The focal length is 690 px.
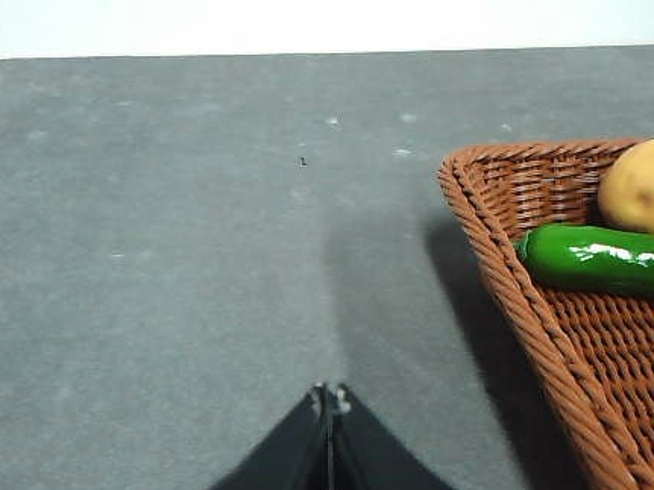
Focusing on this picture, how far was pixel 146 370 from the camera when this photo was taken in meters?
0.312

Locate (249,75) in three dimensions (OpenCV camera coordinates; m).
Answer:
(-0.075, -0.165, 0.676)

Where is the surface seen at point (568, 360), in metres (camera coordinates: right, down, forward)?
(0.081, 0.039, 0.230)

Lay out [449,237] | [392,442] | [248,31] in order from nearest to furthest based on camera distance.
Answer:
1. [392,442]
2. [449,237]
3. [248,31]

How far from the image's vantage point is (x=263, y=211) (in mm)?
439

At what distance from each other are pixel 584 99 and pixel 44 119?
465 millimetres

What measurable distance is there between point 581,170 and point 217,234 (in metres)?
0.211

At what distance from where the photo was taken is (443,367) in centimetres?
31.4

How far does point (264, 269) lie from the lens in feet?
1.259

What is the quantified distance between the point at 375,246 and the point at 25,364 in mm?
197

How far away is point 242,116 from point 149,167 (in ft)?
0.387

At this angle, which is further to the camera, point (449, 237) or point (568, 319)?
point (449, 237)

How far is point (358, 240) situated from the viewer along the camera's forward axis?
1.345 feet

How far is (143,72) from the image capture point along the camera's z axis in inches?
26.78

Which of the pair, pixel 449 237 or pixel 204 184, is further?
pixel 204 184

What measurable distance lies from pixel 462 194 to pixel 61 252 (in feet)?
0.750

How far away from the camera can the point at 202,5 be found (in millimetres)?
704

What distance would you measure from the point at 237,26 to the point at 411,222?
1.267 ft

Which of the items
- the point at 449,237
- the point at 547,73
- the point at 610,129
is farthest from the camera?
the point at 547,73

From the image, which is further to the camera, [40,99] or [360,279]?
[40,99]

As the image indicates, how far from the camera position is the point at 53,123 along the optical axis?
1.853ft

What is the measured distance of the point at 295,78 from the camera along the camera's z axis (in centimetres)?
66.7

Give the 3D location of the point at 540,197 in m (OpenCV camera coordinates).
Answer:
(0.117, -0.026, 0.379)
